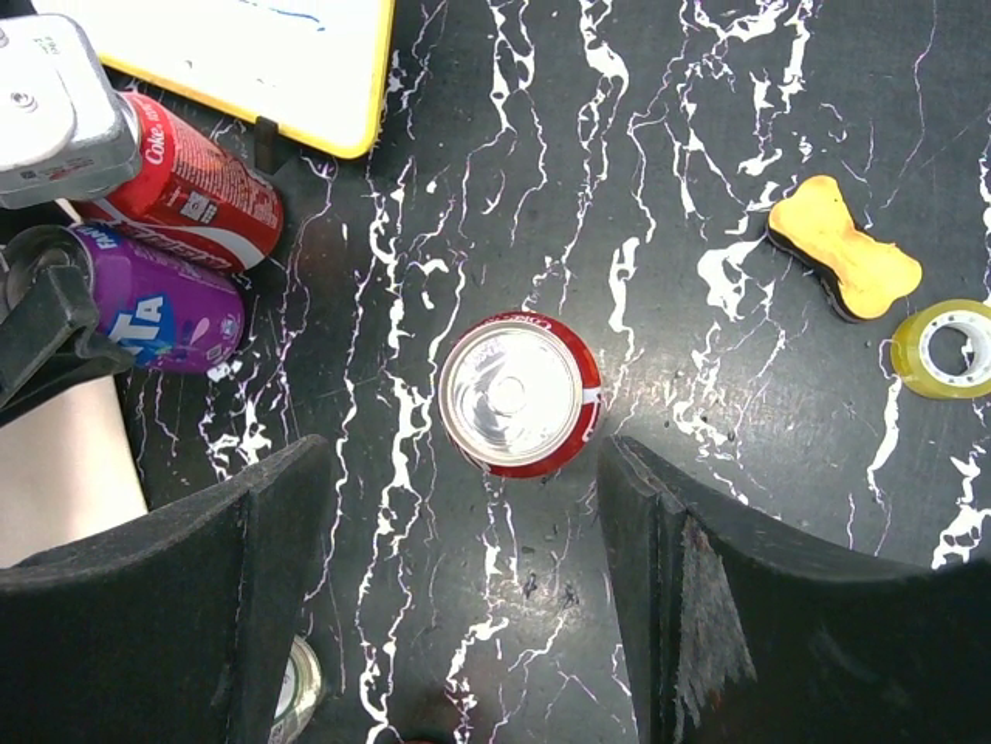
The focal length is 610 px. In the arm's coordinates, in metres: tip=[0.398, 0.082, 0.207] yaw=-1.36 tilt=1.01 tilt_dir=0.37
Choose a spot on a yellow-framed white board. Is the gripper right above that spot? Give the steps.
Yellow-framed white board: pixel (233, 62)
Spot straight below the gripper: (517, 446)
Gap right in the picture ≈ -0.177 m
Gap up in the picture ≈ 0.219 m
Picture right, in the arm's axes = (cos(yaw), sin(yaw)) = (cos(-1.36), sin(-1.36)) = (0.209, -0.978)
Picture up, in the arm's axes = (-sin(yaw), cos(yaw)) = (0.978, 0.209)
Move = gap right × picture right + gap up × picture up = -0.177 × (0.209, -0.978) + 0.219 × (0.978, 0.209) = (0.177, 0.219) m
New position = tip + move = (0.398, 0.082) + (0.177, 0.219) = (0.575, 0.301) m
Distance to move = √(0.177² + 0.219²) = 0.282 m
Lined up (within 0.02 m)? 0.282 ≥ 0.02, so no
